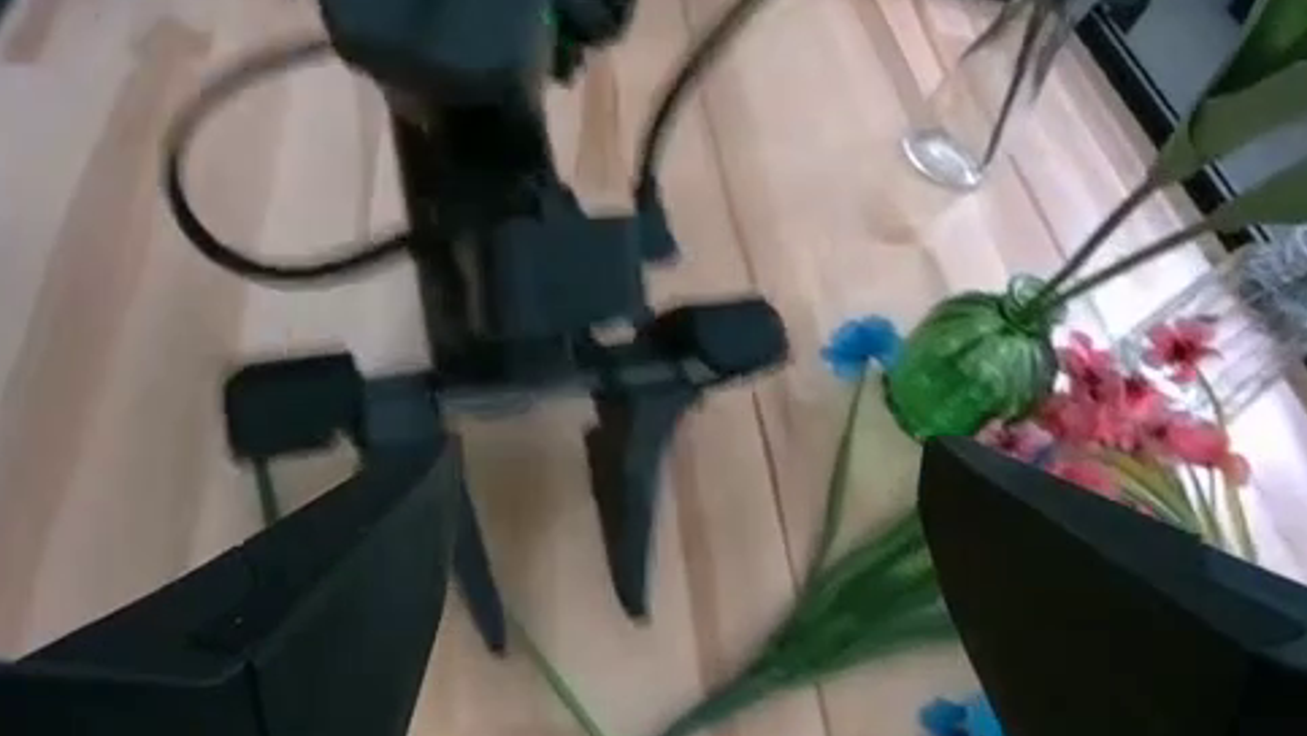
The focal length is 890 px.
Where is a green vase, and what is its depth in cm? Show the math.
Location: (972, 369)
Endpoints: (886, 393), (1049, 333)
Size in the image = sqrt((1049 - 886)**2 + (393 - 333)**2) = 174 px
Real size ~ 7.4 cm
Distance from the camera = focal length * real size / size in the image = 890 * 7.4 / 174 = 37.9 cm
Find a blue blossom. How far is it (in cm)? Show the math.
Location: (864, 342)
Endpoints: (824, 359), (898, 332)
Size in the image = sqrt((898 - 824)**2 + (359 - 332)**2) = 79 px
Real size ~ 3.5 cm
Distance from the camera = focal length * real size / size in the image = 890 * 3.5 / 79 = 39.4 cm
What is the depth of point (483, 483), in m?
0.34
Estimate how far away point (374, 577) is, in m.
0.08
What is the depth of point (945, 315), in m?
0.39
